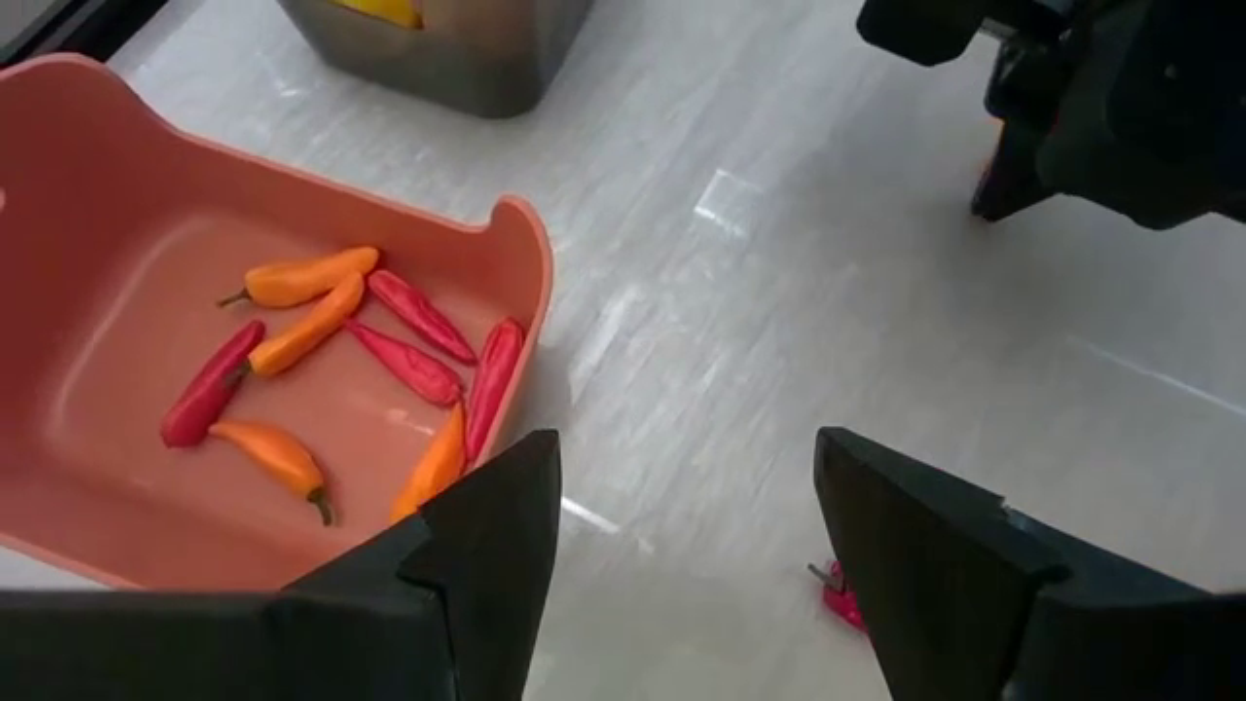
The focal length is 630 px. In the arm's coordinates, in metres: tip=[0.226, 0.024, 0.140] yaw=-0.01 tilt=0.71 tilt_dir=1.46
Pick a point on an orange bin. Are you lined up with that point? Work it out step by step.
Orange bin: pixel (145, 213)
Going straight down, the gripper lands at: (622, 536)
Error right in the picture ≈ -0.202 m
Error up in the picture ≈ 0.127 m
Picture right, in the arm's axes = (cos(yaw), sin(yaw)) = (cos(-0.01), sin(-0.01)) = (1.000, -0.010)
Picture up, in the arm's axes = (-sin(yaw), cos(yaw)) = (0.010, 1.000)
Move = error right × picture right + error up × picture up = -0.202 × (1.000, -0.010) + 0.127 × (0.010, 1.000) = (-0.201, 0.129) m
Goal = tip + move = (0.226, 0.024) + (-0.201, 0.129) = (0.025, 0.153) m
Length of the move = √((-0.201)² + 0.129²) = 0.239 m
Lined up (within 0.02 m)? 0.239 ≥ 0.02, so no
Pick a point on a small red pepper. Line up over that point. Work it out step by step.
Small red pepper: pixel (205, 398)
Going straight down, the gripper lands at: (622, 536)
Error right in the picture ≈ -0.164 m
Error up in the picture ≈ 0.049 m
Picture right, in the arm's axes = (cos(yaw), sin(yaw)) = (cos(-0.01), sin(-0.01)) = (1.000, -0.010)
Picture up, in the arm's axes = (-sin(yaw), cos(yaw)) = (0.010, 1.000)
Move = error right × picture right + error up × picture up = -0.164 × (1.000, -0.010) + 0.049 × (0.010, 1.000) = (-0.164, 0.051) m
Goal = tip + move = (0.226, 0.024) + (-0.164, 0.051) = (0.062, 0.075) m
Length of the move = √((-0.164)² + 0.051²) = 0.172 m
Lined up before moving (within 0.02 m)? 0.172 ≥ 0.02, so no
